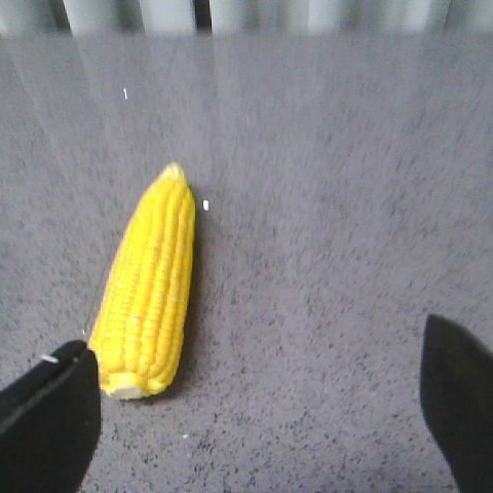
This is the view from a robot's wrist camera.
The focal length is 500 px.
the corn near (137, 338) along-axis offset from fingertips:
12.9 centimetres
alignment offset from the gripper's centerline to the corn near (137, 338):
left: 6.4 centimetres / down: 7.2 centimetres
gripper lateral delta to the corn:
left: 6.4 centimetres
